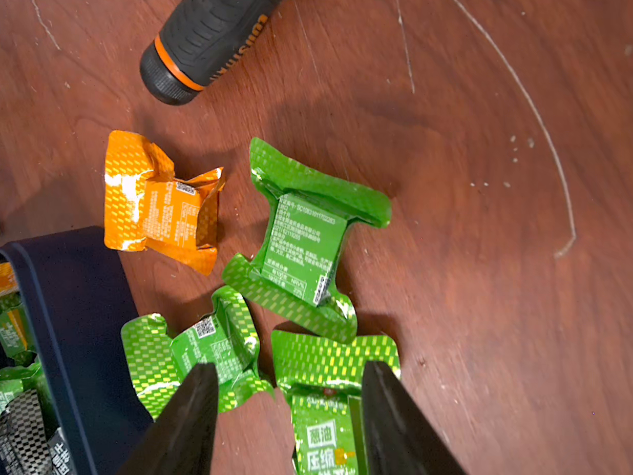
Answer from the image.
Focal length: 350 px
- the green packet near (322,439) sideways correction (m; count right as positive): 0.011
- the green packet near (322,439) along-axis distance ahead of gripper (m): 0.028
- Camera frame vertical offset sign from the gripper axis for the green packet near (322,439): down
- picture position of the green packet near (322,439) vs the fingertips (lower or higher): lower
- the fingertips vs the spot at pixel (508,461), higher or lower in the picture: higher
